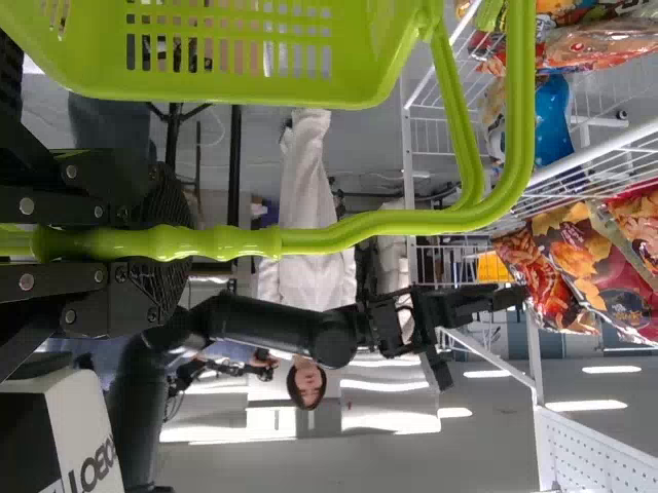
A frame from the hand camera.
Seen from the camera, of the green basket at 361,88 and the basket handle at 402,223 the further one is the green basket.
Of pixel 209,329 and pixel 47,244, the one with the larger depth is pixel 209,329.
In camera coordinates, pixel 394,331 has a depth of 57.8 cm.
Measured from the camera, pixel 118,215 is 15.3 cm away.
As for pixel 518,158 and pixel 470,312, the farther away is pixel 470,312.
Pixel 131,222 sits 15.8 cm from the camera.
